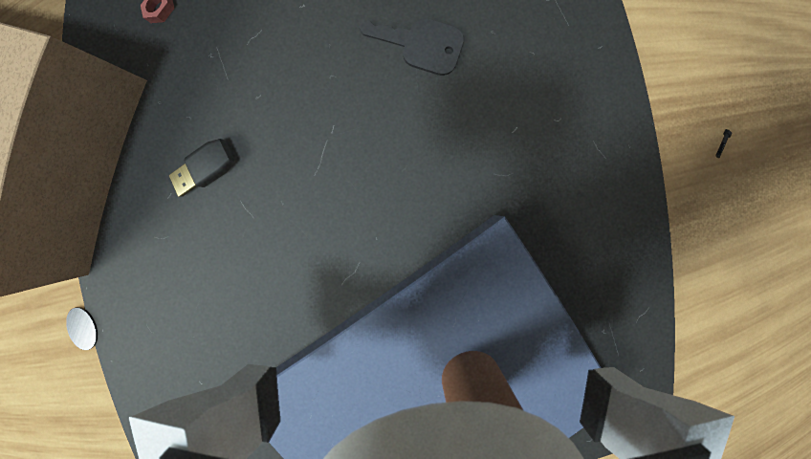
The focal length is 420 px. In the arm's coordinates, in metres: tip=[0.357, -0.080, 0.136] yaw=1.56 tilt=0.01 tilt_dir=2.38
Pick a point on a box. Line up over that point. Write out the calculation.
Box: pixel (428, 332)
Going straight down, the gripper lands at: (427, 355)
Error right in the image ~ 0.000 m
Error up in the image ~ 0.010 m
Image right, in the arm's axes = (cos(yaw), sin(yaw)) = (cos(1.56), sin(1.56)) = (0.011, 1.000)
Image up, in the arm's axes = (-sin(yaw), cos(yaw)) = (-1.000, 0.011)
Move = error right * image right + error up * image up = 0.000 * (0.011, 1.000) + 0.010 * (-1.000, 0.011) = (-0.010, 0.000) m
New position = tip + move = (0.357, -0.080) + (-0.010, 0.000) = (0.347, -0.080) m
Distance to move = sqrt((-0.010)**2 + 0.000**2) = 0.010 m
Already lined up (within 0.02 m)? 0.010 < 0.02, so yes
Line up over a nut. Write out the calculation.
Nut: pixel (160, 13)
Going straight down, the gripper lands at: (427, 355)
Error right in the image ~ -0.140 m
Error up in the image ~ 0.161 m
Image right, in the arm's axes = (cos(yaw), sin(yaw)) = (cos(1.56), sin(1.56)) = (0.011, 1.000)
Image up, in the arm's axes = (-sin(yaw), cos(yaw)) = (-1.000, 0.011)
Move = error right * image right + error up * image up = -0.140 * (0.011, 1.000) + 0.161 * (-1.000, 0.011) = (-0.163, -0.138) m
New position = tip + move = (0.357, -0.080) + (-0.163, -0.138) = (0.194, -0.218) m
Distance to move = sqrt((-0.163)**2 + (-0.138)**2) = 0.214 m
Already lined up (within 0.02 m)? 0.214 >= 0.02, so no
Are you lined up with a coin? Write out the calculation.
Coin: pixel (81, 328)
Going straight down, the gripper lands at: (427, 355)
Error right in the image ~ -0.196 m
Error up in the image ~ -0.010 m (measured parallel to the ground, though from here the point appears above the landing spot)
Image right, in the arm's axes = (cos(yaw), sin(yaw)) = (cos(1.56), sin(1.56)) = (0.011, 1.000)
Image up, in the arm's axes = (-sin(yaw), cos(yaw)) = (-1.000, 0.011)
Move = error right * image right + error up * image up = -0.196 * (0.011, 1.000) + (-0.010) * (-1.000, 0.011) = (0.008, -0.196) m
New position = tip + move = (0.357, -0.080) + (0.008, -0.196) = (0.365, -0.276) m
Distance to move = sqrt(0.008**2 + (-0.196)**2) = 0.196 m
Lined up (within 0.02 m)? 0.196 >= 0.02, so no
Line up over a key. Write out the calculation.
Key: pixel (422, 43)
Going straight down, the gripper lands at: (427, 355)
Error right in the image ~ -0.004 m
Error up in the image ~ 0.136 m
Image right, in the arm's axes = (cos(yaw), sin(yaw)) = (cos(1.56), sin(1.56)) = (0.011, 1.000)
Image up, in the arm's axes = (-sin(yaw), cos(yaw)) = (-1.000, 0.011)
Move = error right * image right + error up * image up = -0.004 * (0.011, 1.000) + 0.136 * (-1.000, 0.011) = (-0.136, -0.003) m
New position = tip + move = (0.357, -0.080) + (-0.136, -0.003) = (0.221, -0.083) m
Distance to move = sqrt((-0.136)**2 + (-0.003)**2) = 0.136 m
Already lined up (within 0.02 m)? 0.136 >= 0.02, so no
